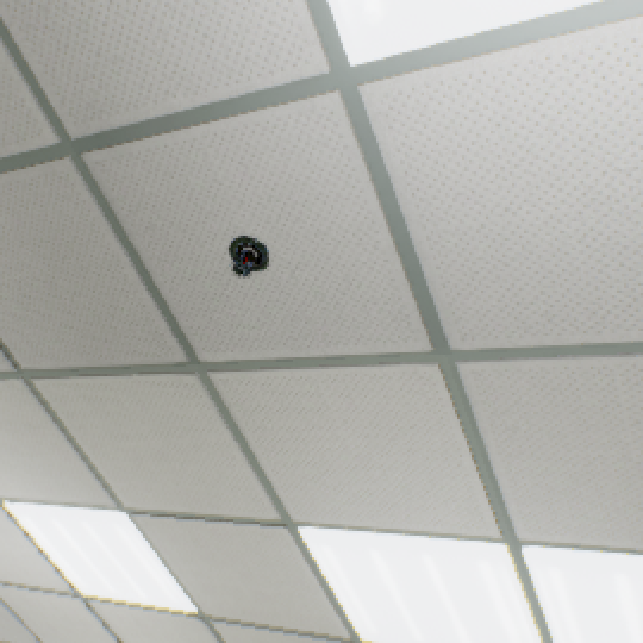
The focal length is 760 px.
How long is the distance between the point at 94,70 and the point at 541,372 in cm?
167

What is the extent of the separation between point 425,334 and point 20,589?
4.19 metres

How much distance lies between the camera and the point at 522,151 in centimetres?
199

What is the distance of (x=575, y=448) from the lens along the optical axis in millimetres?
2667

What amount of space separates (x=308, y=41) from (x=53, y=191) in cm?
115

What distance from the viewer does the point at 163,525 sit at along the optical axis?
399cm

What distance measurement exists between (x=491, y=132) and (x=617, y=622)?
2254mm

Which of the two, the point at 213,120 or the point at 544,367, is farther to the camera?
the point at 544,367

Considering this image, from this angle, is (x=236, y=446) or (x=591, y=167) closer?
(x=591, y=167)

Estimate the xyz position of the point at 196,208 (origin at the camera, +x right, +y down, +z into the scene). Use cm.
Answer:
(-42, -38, 245)

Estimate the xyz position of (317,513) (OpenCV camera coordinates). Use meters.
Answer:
(-0.03, 0.84, 3.43)

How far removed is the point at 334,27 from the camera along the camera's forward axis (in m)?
1.92

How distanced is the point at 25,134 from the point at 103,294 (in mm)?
692

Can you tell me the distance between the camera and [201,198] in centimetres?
242

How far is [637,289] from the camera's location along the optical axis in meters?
2.17

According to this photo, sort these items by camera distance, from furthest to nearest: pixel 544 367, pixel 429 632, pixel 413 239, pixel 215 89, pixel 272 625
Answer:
pixel 272 625 > pixel 429 632 > pixel 544 367 > pixel 413 239 > pixel 215 89

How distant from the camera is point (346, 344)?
105 inches

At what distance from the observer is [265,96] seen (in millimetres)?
2112

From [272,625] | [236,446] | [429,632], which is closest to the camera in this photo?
[236,446]

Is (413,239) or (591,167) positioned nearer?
(591,167)

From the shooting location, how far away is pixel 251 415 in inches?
122

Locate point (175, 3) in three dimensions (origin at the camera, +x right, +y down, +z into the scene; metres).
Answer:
(-0.40, -0.86, 1.98)

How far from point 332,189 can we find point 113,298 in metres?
1.10
